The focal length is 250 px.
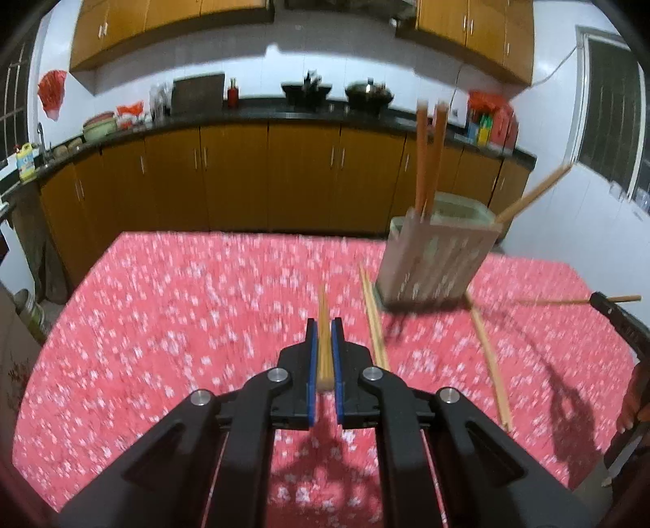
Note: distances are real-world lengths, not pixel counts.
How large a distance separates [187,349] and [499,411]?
37.3 cm

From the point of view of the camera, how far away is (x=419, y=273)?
0.923ft

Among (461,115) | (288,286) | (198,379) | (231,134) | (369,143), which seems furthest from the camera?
(461,115)

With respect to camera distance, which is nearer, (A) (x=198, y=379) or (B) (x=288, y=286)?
(A) (x=198, y=379)

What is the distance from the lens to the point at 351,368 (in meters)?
0.08

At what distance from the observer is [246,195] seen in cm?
138.7

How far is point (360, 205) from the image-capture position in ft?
4.96

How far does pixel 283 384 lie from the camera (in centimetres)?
6.7

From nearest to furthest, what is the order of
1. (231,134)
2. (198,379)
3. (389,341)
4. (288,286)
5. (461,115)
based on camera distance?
(198,379), (389,341), (288,286), (231,134), (461,115)

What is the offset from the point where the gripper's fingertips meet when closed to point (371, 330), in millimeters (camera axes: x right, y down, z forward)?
(58, 45, 161)

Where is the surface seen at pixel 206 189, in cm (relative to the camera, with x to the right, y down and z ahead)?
(-69.6, -45.2, 131.9)

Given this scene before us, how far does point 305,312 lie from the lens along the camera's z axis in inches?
12.15

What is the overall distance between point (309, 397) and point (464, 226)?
0.24m

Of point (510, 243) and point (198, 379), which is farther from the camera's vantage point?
point (510, 243)

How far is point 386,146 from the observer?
1.28 meters

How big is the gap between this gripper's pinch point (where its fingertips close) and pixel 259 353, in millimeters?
156

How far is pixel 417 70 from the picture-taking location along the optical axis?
1412mm

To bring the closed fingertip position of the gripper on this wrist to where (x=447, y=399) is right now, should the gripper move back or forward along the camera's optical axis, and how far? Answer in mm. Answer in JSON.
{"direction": "back", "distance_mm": 73}

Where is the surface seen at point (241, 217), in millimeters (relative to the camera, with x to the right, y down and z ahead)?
(-514, -296, 1473)

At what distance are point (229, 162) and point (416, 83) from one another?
153.7cm

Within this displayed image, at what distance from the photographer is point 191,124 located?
3.509 ft

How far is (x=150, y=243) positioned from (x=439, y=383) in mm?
507

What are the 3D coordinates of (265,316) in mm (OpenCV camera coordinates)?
(-73, 63, 298)

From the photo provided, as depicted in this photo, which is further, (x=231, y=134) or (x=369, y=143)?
(x=369, y=143)

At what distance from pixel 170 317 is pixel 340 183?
4.243 ft

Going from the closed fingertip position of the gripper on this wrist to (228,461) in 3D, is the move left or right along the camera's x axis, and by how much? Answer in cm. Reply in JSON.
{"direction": "left", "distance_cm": 2.1}
